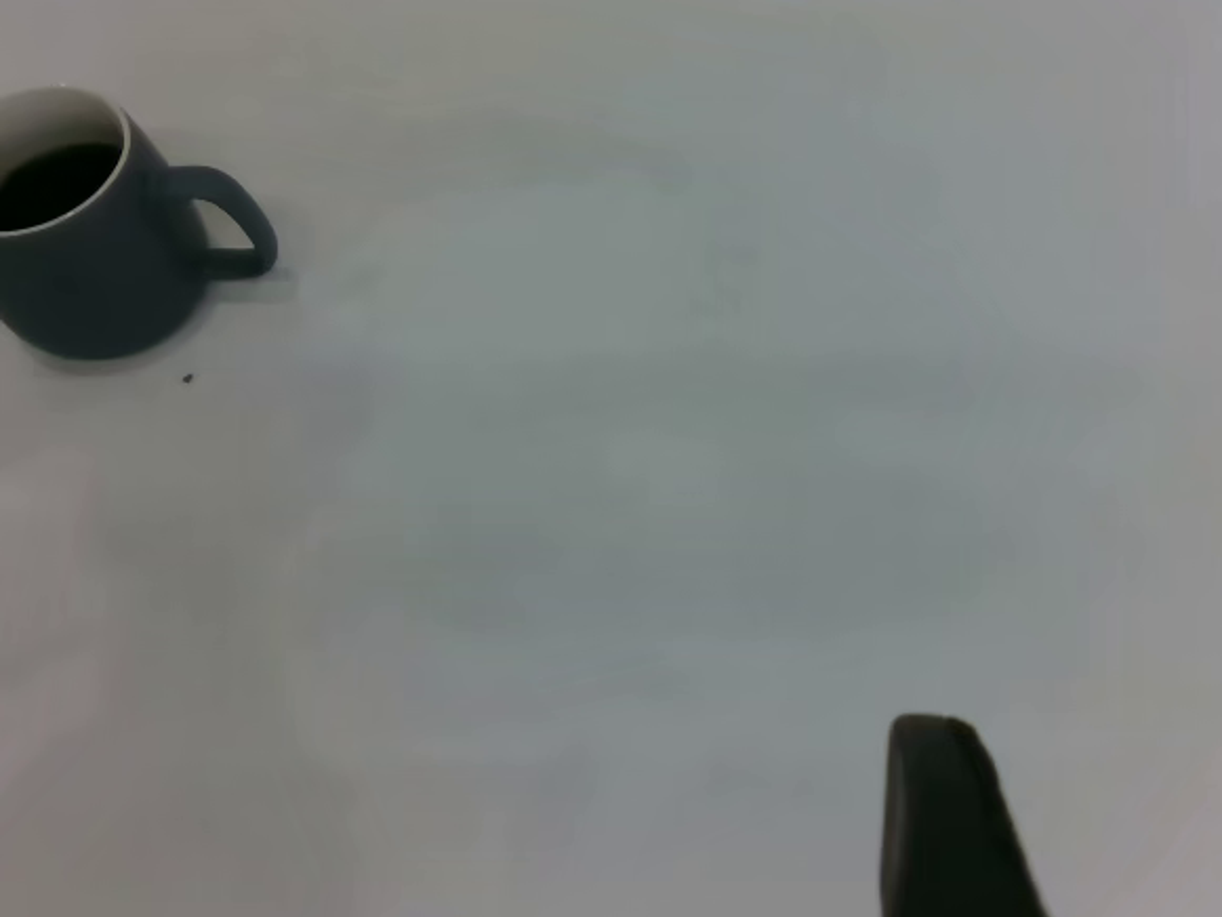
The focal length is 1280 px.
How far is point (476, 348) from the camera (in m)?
0.571
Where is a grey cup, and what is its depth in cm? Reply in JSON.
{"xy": [93, 232], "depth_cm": 50.5}
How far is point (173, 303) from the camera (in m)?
0.565
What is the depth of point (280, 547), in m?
0.525
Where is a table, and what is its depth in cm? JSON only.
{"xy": [739, 465], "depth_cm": 54.3}
